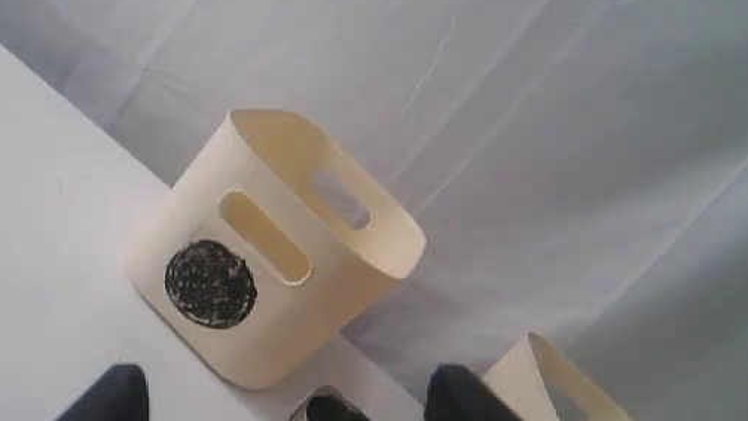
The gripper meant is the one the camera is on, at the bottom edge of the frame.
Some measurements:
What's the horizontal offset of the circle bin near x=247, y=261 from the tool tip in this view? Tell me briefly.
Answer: Around 0.9 inches to the left.
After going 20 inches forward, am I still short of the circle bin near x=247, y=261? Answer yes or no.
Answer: No
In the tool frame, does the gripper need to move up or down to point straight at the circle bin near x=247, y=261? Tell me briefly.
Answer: Move the gripper down.
